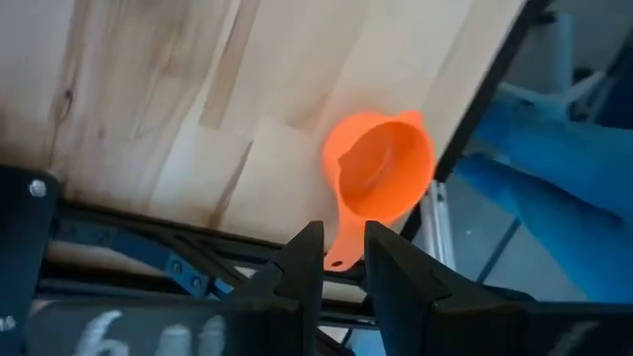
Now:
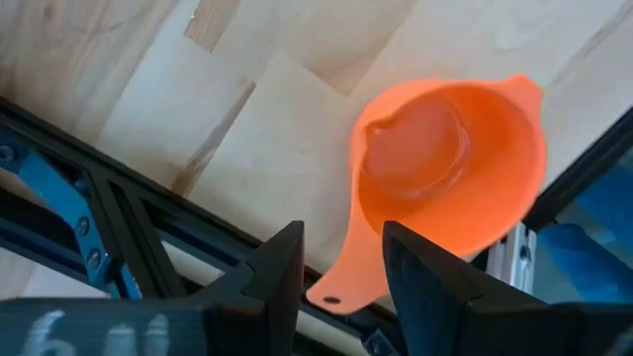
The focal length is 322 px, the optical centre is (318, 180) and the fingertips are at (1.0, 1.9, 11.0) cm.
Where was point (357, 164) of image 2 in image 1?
[338, 181]
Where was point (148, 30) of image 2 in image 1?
[173, 127]
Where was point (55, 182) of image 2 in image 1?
[145, 245]
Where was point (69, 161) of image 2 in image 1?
[144, 230]
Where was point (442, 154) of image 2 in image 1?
[377, 157]
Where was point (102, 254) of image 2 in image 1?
[201, 278]
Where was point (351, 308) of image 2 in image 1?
[348, 265]
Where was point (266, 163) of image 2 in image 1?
[269, 191]
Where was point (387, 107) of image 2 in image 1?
[345, 144]
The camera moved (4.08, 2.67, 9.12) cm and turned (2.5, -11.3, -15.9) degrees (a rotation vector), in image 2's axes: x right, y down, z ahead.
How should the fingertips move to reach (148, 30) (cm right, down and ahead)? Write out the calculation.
Match in image 1: (173, 127)
Lens distortion: small
With the camera's turn undone = (173, 127) rotated by (-2.5, 11.3, 15.9) degrees = (260, 117)
Parallax in x = 260 − 148 = 112 px
Pixels from centre = 260 − 318 = -58 px
Depth = (focal length × move right − pixels from centre × move ahead) / parallax = (322 × 4.08 − (-58) × 9.12) / 112 = (1313.76 − (-528.96)) / 112 = 1842.72 / 112 = 16.5 cm
Right of the camera ≈ -8.9 cm
Down from the camera ≈ -7.8 cm
From the fingertips = (right, down, depth) − fingertips = (-8.9, -7.8, 16.5) − (1.0, 1.9, 11.0) = (-9.9, -9.7, 5.5) cm
Between the fingers? no
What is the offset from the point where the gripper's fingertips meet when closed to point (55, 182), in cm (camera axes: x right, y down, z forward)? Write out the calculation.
Match in image 1: (145, 245)
Lens distortion: small
With the camera's turn undone = (145, 245) rotated by (-2.5, 11.3, 15.9) degrees = (207, 216)
Parallax in x = 207 − 55 = 152 px
Pixels from centre = 207 − 318 = -111 px
Depth = (focal length × move right − pixels from centre × move ahead) / parallax = (322 × 4.08 − (-111) × 9.12) / 152 = (1313.76 − (-1012.32)) / 152 = 2326.08 / 152 = 15.3 cm
Right of the camera ≈ -12.7 cm
Down from the camera ≈ 0.1 cm
From the fingertips = (right, down, depth) − fingertips = (-12.7, 0.1, 15.3) − (1.0, 1.9, 11.0) = (-13.7, -1.8, 4.3) cm
Between the fingers? no
